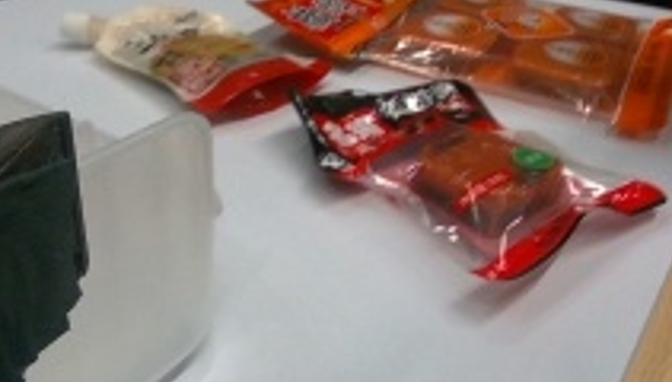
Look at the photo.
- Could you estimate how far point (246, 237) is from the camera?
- 28.3 centimeters.
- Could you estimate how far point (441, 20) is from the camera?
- 45.4 centimeters.
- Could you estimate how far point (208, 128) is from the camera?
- 17.5 centimeters.
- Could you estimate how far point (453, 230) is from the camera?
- 27.5 centimeters.
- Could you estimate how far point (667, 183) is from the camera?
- 32.4 centimeters.
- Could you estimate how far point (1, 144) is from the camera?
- 8.2 centimeters.
